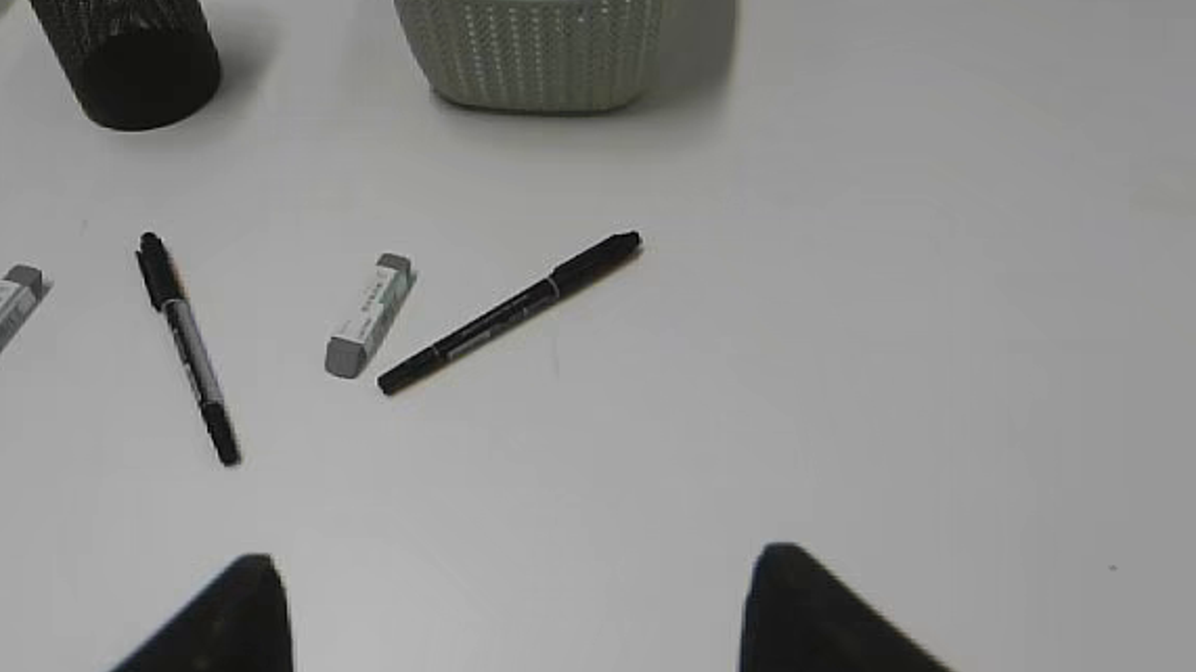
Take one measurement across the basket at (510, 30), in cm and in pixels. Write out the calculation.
Actual size ≈ 12.6 cm
Edge pixels: (405, 32), (667, 32)
Size in pixels = 667 - 405 = 262 px
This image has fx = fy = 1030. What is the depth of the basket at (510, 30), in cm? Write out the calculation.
Distance = focal length · actual size / size in pixels = 1030 · 12.6 / 262 = 49.5 cm
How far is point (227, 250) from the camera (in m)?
0.485
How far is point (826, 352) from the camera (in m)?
0.430
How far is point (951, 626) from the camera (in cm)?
35.9
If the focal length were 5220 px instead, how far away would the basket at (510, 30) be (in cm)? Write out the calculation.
Distance = focal length · actual size / size in pixels = 5220 · 12.6 / 262 = 251.0 cm
